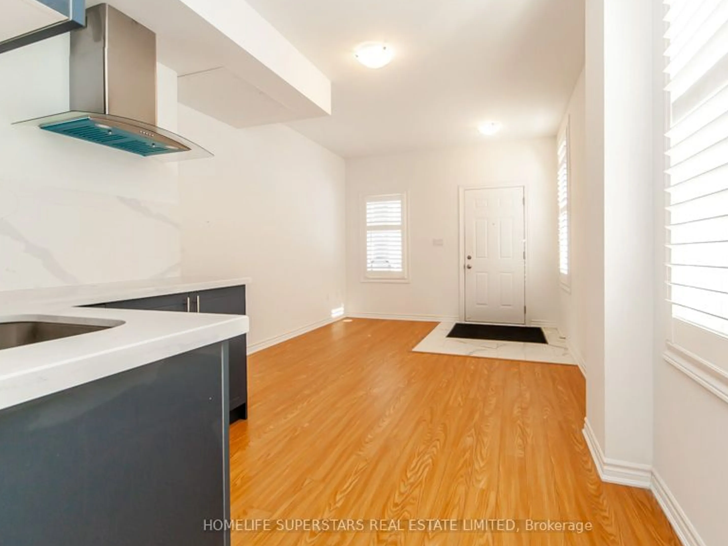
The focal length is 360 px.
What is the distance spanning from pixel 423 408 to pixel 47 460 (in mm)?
2134

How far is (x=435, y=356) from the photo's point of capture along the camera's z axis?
3.62 metres

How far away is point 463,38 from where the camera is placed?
2500mm

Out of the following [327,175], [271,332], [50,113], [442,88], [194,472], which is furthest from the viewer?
[327,175]

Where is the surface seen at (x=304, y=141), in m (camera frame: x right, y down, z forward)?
(-0.77, -1.78, 4.82)

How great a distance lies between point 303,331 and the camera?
4.76m

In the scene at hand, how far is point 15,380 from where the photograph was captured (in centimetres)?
54

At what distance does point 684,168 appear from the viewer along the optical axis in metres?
1.16

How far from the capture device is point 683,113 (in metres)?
1.18

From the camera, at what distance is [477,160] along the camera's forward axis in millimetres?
5052

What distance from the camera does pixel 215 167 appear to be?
3.40 meters

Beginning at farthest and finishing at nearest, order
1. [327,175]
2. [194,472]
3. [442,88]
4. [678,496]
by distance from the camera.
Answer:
[327,175], [442,88], [678,496], [194,472]

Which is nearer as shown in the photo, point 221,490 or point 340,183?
point 221,490

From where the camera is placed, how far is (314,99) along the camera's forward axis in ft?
9.75

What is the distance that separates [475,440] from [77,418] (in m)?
1.89

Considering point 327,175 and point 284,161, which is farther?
point 327,175

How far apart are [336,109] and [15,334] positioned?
343cm

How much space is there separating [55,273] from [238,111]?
1918mm

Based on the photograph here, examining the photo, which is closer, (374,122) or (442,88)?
(442,88)

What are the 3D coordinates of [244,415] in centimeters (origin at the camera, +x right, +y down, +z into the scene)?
(-74, 90, 241)

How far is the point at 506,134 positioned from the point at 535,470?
4.21 meters

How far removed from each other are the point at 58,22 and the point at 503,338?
435cm

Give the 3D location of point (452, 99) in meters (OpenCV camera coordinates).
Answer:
(0.93, -1.80, 3.54)
